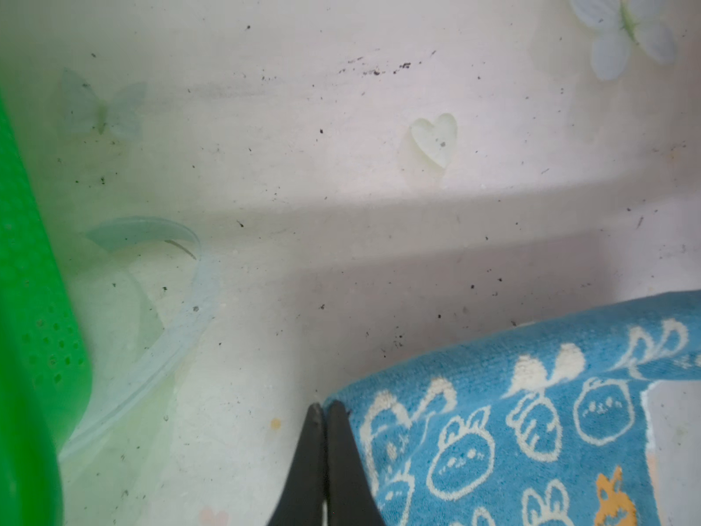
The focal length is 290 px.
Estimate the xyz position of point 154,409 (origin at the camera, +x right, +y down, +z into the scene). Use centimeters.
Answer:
(-10.8, 7.5, 15.7)

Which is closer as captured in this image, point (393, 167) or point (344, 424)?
point (344, 424)

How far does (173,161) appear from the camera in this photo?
0.155m

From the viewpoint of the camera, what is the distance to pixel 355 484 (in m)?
0.065

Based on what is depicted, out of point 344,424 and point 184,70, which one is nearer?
point 344,424

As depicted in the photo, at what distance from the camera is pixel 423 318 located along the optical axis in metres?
0.200

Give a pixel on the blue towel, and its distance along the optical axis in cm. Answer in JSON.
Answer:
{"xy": [509, 438], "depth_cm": 20.8}

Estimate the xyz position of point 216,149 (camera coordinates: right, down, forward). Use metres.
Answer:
(-0.077, -0.061, 0.161)

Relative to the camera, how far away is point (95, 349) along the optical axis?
0.148 metres

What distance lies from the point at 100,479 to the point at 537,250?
0.300m

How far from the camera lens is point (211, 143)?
0.160 meters

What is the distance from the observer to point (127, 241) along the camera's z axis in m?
0.150

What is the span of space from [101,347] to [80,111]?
11.7 cm

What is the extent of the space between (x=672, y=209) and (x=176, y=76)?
372 mm

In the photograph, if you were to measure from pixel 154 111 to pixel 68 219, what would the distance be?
0.070m

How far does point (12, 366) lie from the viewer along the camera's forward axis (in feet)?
0.215

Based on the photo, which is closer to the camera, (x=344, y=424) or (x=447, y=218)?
(x=344, y=424)

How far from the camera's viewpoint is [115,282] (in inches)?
5.87
